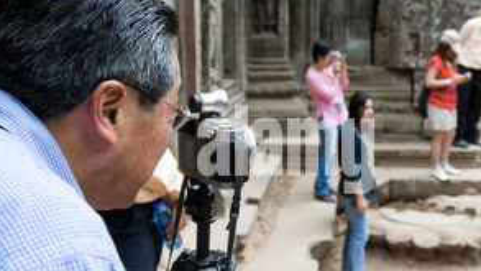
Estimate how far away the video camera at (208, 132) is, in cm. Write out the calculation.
Opposite edges: (220, 88), (220, 186)
Actual span ≈ 23.5 cm
Apparent span = 186 - 88 = 98 px
Focal length ≈ 670 px
Depth = focal length × actual span / apparent span = 670 × 23.5 / 98 = 160.7 cm
